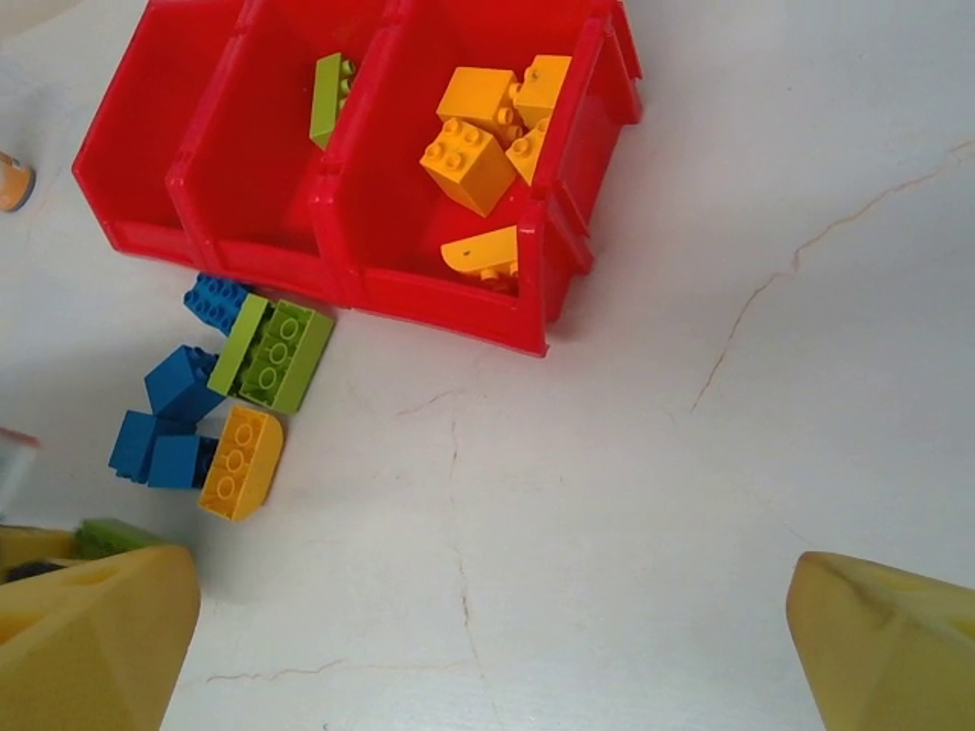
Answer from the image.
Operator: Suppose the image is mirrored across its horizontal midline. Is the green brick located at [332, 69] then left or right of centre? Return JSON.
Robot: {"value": "left"}
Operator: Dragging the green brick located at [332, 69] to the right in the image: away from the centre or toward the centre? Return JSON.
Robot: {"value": "toward the centre"}
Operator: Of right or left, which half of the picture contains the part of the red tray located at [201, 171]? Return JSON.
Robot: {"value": "left"}
